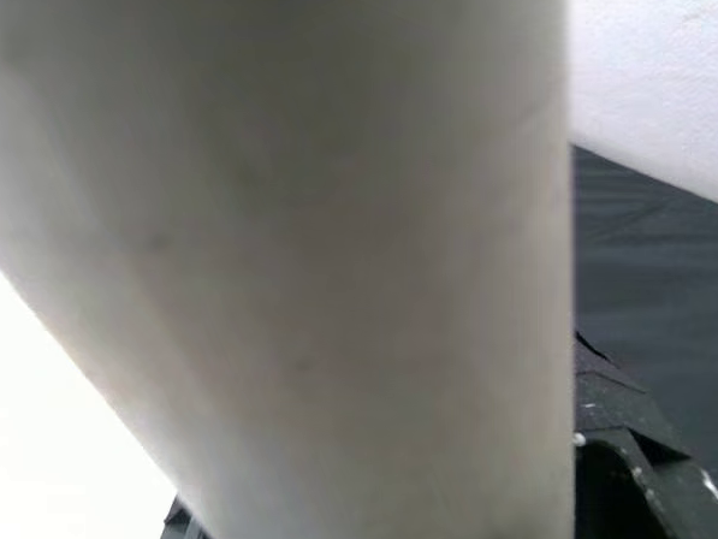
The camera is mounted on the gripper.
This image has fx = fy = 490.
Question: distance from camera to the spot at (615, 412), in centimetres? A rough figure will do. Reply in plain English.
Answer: 7 cm or so.

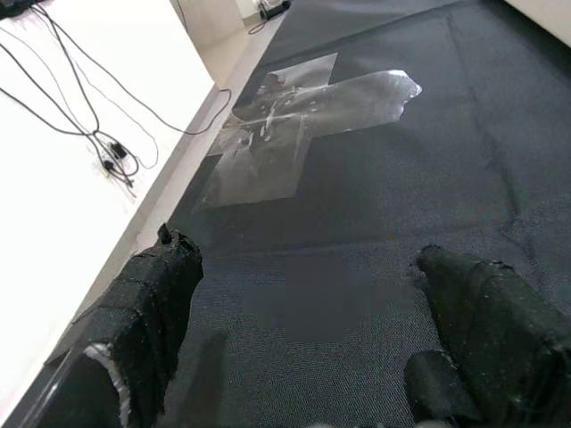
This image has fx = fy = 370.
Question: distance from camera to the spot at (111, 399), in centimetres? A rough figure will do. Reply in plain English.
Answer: 6 cm or so.

